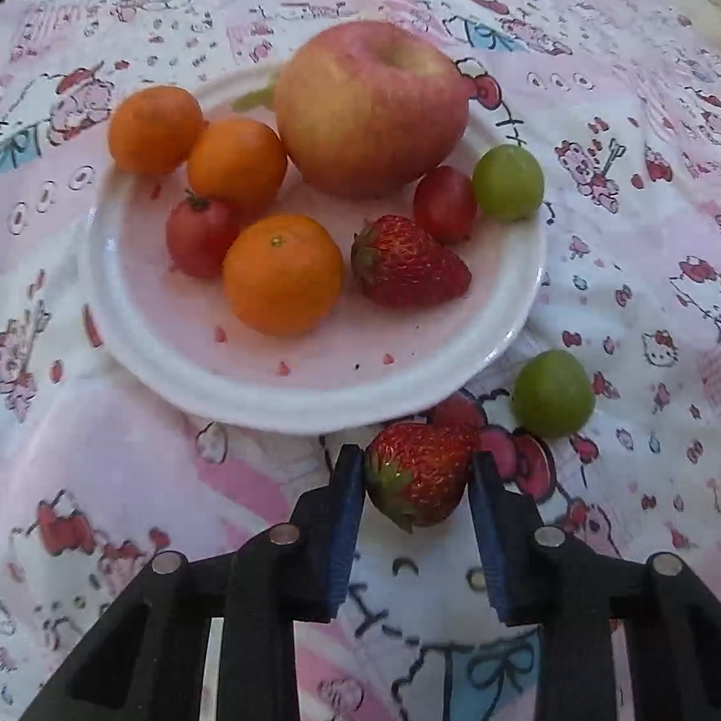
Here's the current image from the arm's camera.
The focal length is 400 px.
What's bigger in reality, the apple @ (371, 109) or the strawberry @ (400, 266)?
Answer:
the apple
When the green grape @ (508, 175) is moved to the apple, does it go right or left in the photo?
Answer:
left
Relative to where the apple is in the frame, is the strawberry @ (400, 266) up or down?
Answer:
down
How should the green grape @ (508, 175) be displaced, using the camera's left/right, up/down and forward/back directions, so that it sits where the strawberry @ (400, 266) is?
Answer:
43 mm left; 41 mm down; 9 mm back
